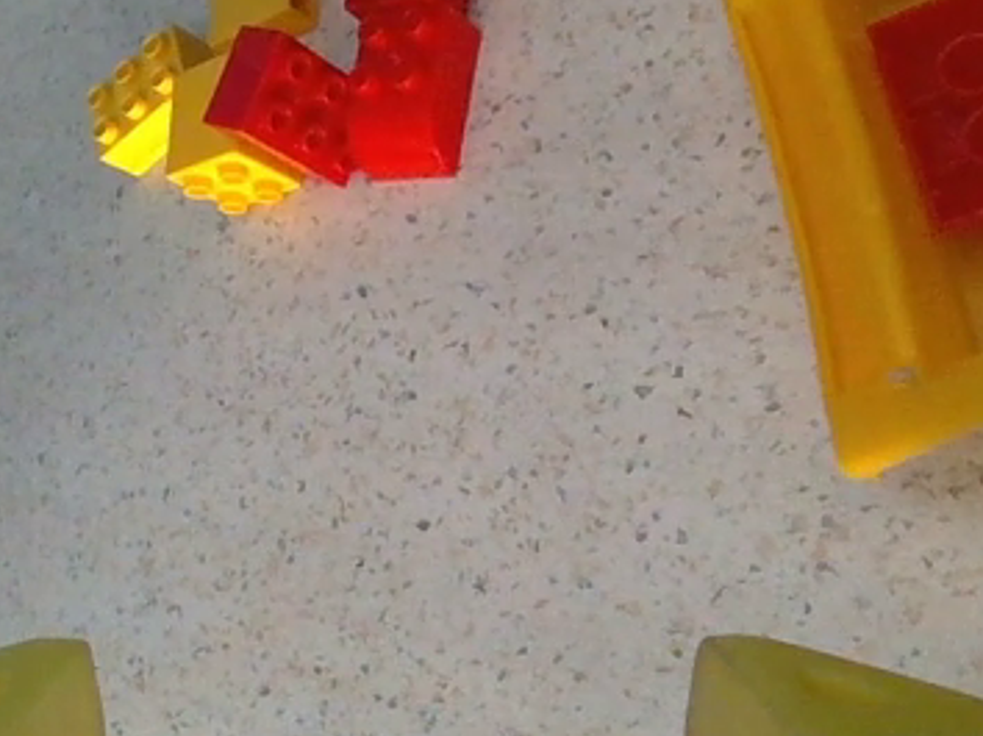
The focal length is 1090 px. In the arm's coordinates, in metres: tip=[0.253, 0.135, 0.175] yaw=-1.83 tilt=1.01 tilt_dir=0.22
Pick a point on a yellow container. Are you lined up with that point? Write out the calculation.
Yellow container: pixel (803, 248)
Spot straight below the gripper: (888, 712)
Error right in the image ≈ 0.009 m (measured in the arm's xy plane; from this camera angle, the point appears left of the landing spot)
Error up in the image ≈ 0.083 m
Image right, in the arm's axes = (cos(yaw), sin(yaw)) = (cos(-1.83), sin(-1.83)) = (-0.256, -0.967)
Image up, in the arm's axes = (-sin(yaw), cos(yaw)) = (0.967, -0.256)
Move = error right × image right + error up × image up = 0.009 × (-0.256, -0.967) + 0.083 × (0.967, -0.256) = (0.078, -0.030) m
New position = tip + move = (0.253, 0.135) + (0.078, -0.030) = (0.331, 0.105) m
Distance to move = √(0.078² + (-0.030)²) = 0.084 m
Lined up (within 0.02 m)? 0.084 ≥ 0.02, so no
